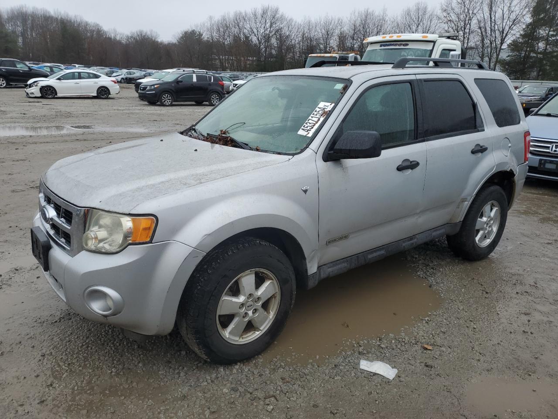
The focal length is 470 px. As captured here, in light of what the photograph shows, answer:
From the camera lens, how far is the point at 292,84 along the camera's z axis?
377 cm

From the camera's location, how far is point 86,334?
129 inches

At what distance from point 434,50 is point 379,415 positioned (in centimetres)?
1095

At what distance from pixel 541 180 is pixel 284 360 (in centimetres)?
796

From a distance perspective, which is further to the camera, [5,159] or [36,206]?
[5,159]

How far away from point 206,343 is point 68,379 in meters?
0.87

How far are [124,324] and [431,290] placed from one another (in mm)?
2732

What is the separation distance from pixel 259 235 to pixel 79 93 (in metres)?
23.3

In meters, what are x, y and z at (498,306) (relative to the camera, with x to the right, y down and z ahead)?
(1.85, 0.82, 3.92)

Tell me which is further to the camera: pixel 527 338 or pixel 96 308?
pixel 527 338

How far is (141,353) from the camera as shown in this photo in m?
3.11

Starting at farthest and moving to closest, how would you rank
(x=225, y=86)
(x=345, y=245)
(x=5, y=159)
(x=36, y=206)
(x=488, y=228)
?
(x=225, y=86) → (x=5, y=159) → (x=36, y=206) → (x=488, y=228) → (x=345, y=245)

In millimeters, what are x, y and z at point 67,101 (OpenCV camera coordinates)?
(-9811, -5002, 21594)

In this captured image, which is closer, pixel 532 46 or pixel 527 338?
pixel 527 338

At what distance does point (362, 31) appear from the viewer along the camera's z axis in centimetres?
7150

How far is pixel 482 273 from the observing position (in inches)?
180

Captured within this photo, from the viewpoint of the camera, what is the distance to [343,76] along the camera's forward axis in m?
3.58

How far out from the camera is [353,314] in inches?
146

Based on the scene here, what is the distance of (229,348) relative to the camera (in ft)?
9.54

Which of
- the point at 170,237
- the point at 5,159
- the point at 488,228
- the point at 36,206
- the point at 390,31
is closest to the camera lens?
the point at 170,237

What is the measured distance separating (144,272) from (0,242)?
3.18m

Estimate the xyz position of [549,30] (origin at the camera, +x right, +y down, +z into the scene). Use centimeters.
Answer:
(2859, -1884, 4916)

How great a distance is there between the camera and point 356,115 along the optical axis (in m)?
3.41
